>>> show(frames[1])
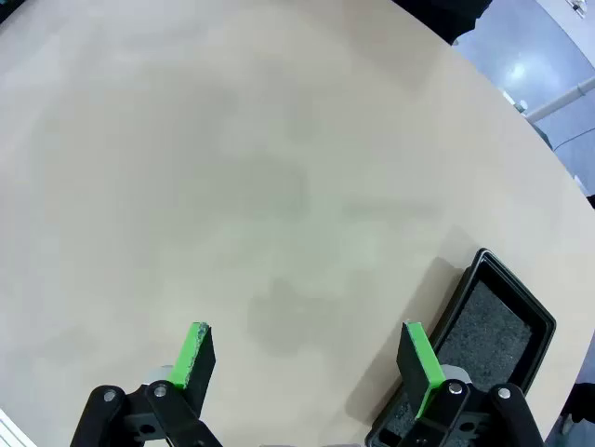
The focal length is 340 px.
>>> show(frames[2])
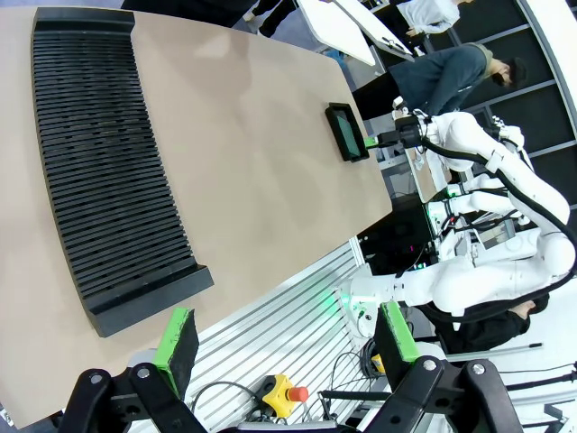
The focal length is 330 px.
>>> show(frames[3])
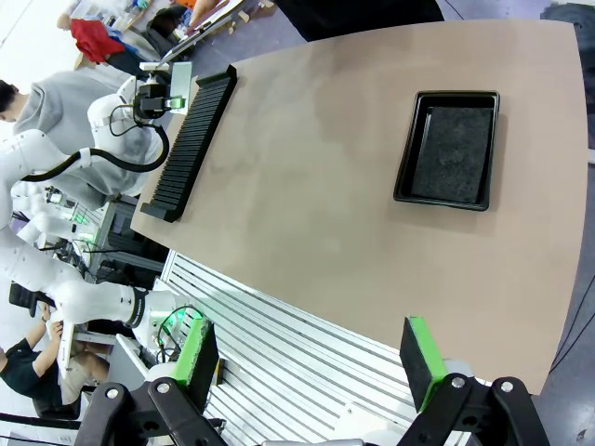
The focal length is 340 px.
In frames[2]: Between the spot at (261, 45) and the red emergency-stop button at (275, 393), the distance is 0.854 m.
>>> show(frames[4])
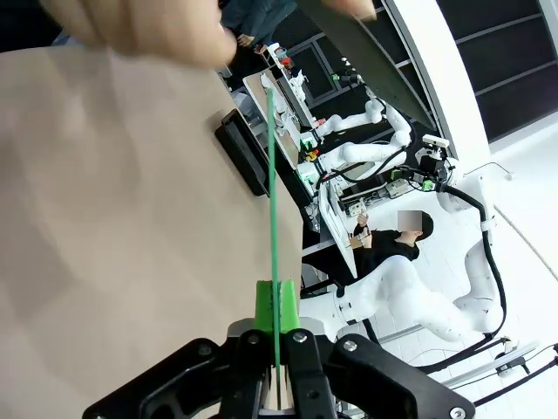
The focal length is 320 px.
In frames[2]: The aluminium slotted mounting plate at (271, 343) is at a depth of 0.763 m.
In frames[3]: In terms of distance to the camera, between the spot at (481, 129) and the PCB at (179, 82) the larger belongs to the PCB at (179, 82).
